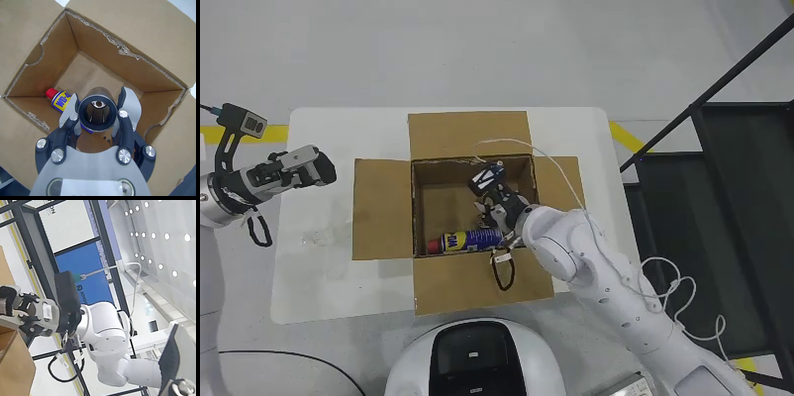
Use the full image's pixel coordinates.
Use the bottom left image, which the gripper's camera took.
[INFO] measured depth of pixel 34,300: 42.2 centimetres
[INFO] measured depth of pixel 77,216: 304.6 centimetres
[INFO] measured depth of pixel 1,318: 37.4 centimetres
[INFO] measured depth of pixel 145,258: 688.2 centimetres
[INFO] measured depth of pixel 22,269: 315.6 centimetres
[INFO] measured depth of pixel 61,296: 34.6 centimetres
